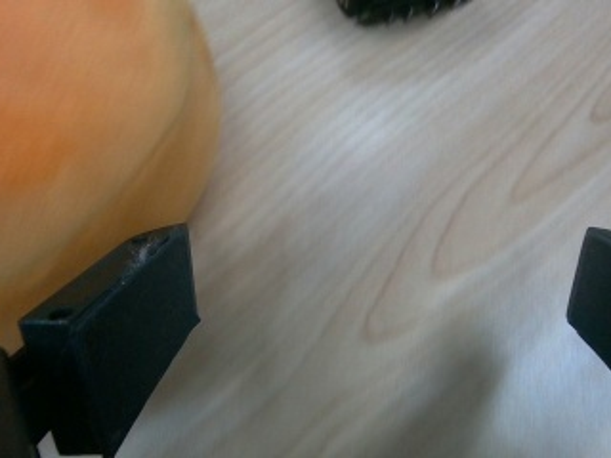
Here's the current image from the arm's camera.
Which one is less deep in the scene, the point at x=457, y=42 or the point at x=556, y=344?
The point at x=556, y=344
Is the point at x=522, y=46 in front of the point at x=451, y=411, as seen from the camera?
No
Looking at this photo, what's the depth of the point at x=100, y=401? Answer in mm.
66 millimeters
Tell me the distance from the camera to the point at x=312, y=75. Answer in mm.
163 millimeters
Estimate the true distance between the point at x=585, y=353 and the point at x=100, y=401. Answer in mm.
120 millimeters
